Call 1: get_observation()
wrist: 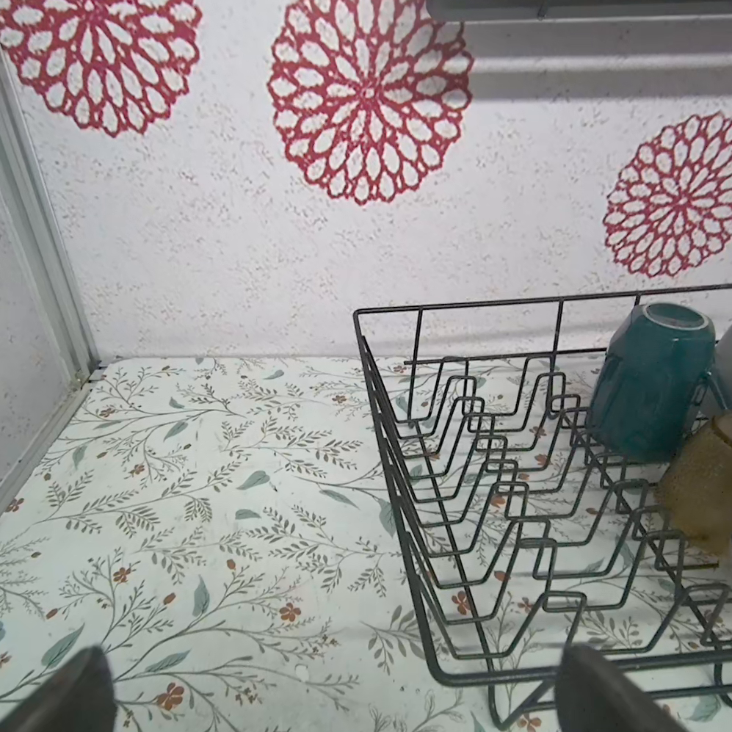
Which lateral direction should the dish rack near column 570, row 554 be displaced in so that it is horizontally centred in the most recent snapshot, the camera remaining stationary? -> Left
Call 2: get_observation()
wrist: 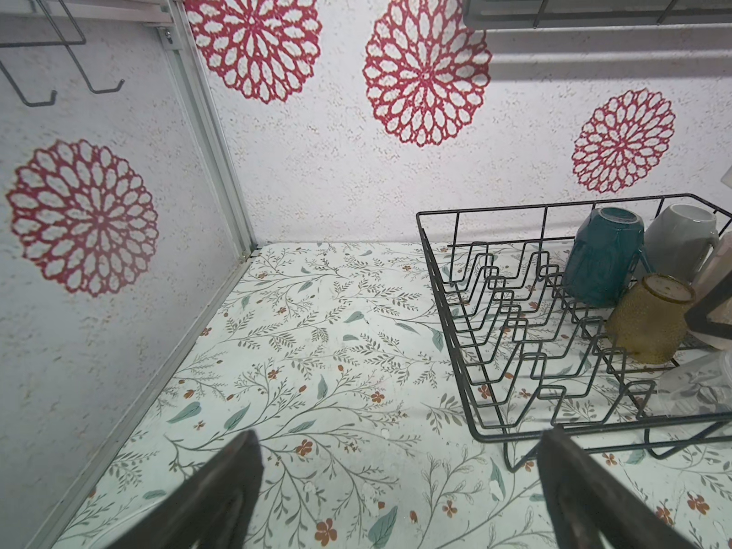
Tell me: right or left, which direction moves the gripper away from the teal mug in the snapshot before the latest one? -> Left
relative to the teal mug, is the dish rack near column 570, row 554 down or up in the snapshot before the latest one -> Down
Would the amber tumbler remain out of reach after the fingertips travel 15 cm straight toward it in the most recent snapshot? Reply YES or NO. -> YES
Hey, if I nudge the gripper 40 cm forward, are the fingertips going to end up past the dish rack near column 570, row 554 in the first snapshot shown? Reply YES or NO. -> YES
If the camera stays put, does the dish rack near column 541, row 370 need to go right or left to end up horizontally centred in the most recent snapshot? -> Left
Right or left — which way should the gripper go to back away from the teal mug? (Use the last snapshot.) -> Left
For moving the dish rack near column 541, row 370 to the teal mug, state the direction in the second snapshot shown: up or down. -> Up
